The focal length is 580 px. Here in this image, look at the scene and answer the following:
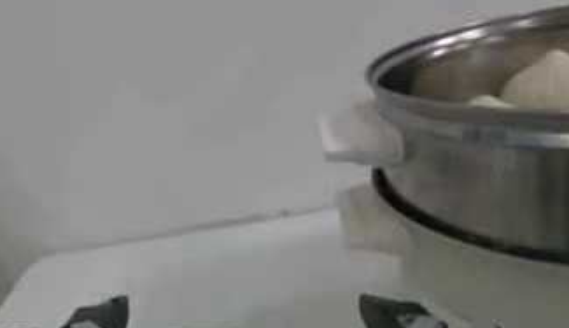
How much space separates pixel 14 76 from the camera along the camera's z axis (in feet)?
2.12

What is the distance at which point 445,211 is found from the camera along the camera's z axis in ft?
1.06

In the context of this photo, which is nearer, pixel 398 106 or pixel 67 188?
pixel 398 106

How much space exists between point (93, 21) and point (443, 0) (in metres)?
0.39

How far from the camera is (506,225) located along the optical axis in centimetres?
29.2

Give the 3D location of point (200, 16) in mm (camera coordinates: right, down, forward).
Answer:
(-96, -165, 641)

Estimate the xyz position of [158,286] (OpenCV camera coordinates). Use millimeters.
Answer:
(-136, 131, 605)

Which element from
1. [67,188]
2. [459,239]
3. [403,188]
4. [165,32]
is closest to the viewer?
[459,239]

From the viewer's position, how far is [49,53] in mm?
642

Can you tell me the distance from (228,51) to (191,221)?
216mm

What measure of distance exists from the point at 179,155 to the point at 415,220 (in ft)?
1.33

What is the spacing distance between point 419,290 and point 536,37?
0.24 m

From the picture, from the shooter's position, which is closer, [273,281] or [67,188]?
[273,281]

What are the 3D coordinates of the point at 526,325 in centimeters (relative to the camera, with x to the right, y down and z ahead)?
(12.2, 8.3, 30.9)

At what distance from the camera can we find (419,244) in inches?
13.67

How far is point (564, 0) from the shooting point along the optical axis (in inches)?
25.99

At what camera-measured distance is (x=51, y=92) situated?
2.151ft

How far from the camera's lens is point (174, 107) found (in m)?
0.67

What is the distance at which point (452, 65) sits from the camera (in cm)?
47.8

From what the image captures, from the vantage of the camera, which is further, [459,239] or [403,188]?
[403,188]

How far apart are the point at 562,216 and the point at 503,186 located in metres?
0.03

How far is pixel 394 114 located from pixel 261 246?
352mm

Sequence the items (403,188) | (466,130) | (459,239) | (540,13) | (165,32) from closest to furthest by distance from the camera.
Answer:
1. (466,130)
2. (459,239)
3. (403,188)
4. (540,13)
5. (165,32)
